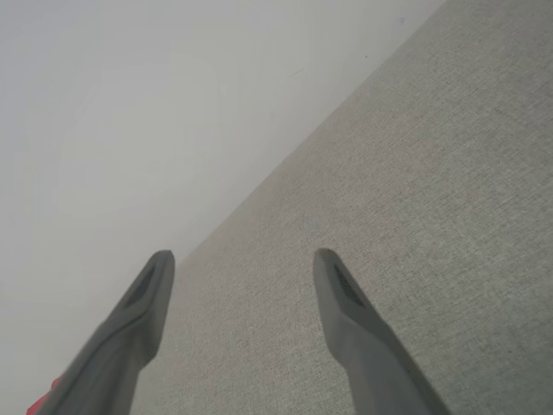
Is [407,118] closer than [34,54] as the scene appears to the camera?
Yes

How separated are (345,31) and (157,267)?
53.5cm

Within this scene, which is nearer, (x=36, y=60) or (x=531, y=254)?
(x=531, y=254)

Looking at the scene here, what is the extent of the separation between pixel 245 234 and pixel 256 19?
0.330 meters

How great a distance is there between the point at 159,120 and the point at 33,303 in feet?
1.858

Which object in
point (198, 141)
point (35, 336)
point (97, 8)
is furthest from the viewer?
point (35, 336)

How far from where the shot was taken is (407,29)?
53.3 centimetres

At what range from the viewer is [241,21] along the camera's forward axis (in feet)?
1.642

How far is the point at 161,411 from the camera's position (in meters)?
0.326

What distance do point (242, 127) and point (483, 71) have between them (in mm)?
393

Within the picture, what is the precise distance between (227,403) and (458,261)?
194 mm

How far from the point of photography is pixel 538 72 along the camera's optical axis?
217 mm

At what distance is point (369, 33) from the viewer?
533mm

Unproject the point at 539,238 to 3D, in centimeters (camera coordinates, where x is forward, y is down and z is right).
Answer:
(16.8, 1.4, 11.9)

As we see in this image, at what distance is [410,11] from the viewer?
0.522 metres

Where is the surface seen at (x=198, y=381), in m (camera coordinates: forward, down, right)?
(0.304, 0.157, -0.070)

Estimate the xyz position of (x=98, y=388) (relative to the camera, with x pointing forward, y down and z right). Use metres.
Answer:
(0.063, 0.035, -0.034)

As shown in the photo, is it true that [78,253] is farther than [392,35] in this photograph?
Yes

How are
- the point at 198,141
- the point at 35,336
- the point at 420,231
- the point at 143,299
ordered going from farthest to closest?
the point at 35,336
the point at 198,141
the point at 420,231
the point at 143,299

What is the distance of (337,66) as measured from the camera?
0.553 meters

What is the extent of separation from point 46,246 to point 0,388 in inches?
22.96

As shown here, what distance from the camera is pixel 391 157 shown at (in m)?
0.273

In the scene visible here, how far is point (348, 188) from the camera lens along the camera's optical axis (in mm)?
291
